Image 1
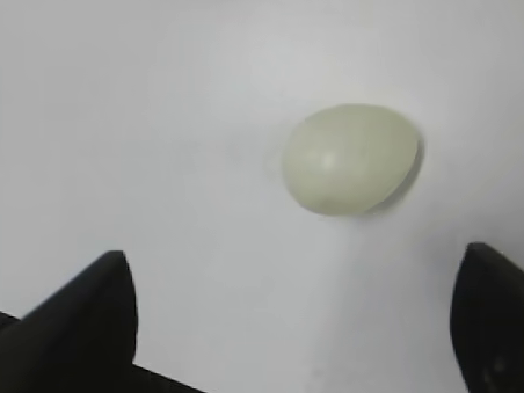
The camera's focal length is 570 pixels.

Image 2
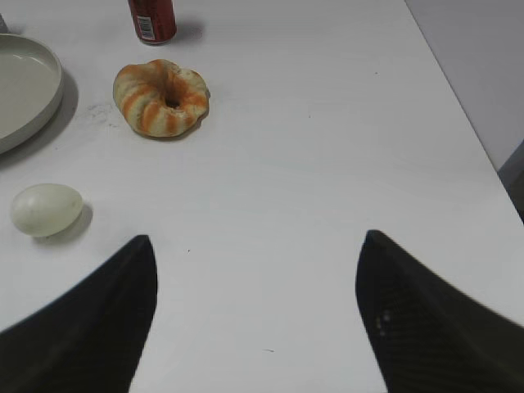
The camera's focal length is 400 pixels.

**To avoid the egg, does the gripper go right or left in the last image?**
Right

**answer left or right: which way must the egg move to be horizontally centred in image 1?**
Left

